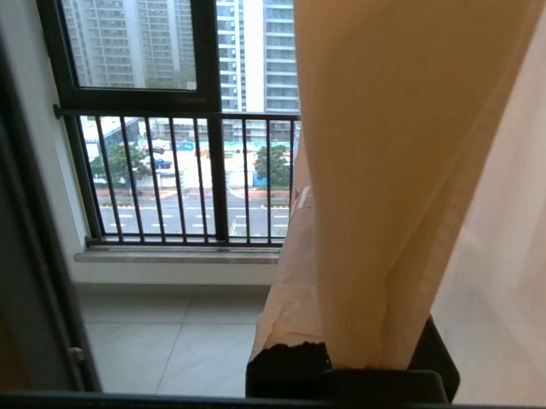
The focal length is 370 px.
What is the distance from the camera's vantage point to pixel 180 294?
2.197m

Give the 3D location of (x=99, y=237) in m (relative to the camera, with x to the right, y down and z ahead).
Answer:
(-1.007, 0.193, 2.250)

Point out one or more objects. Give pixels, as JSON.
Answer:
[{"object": "curtains", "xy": [394, 170]}]

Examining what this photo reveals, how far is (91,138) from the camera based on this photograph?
2.033 meters

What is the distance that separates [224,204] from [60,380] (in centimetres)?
174.7

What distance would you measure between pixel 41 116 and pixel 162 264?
3.124 ft

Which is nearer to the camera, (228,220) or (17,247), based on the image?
(17,247)

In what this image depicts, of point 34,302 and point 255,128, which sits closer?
point 34,302

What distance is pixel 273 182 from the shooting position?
6.846 ft

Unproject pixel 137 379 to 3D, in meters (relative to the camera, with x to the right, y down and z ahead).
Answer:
(-0.597, 0.786, 1.689)

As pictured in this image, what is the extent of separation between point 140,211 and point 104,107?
0.604 metres

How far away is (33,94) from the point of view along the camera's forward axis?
5.919 ft

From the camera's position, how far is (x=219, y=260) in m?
2.118

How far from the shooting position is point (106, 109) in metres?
1.950

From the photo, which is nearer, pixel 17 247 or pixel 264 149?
pixel 17 247

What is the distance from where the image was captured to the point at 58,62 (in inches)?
72.61

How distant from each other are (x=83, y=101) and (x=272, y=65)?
3.184 feet

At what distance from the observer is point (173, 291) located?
221.9 centimetres
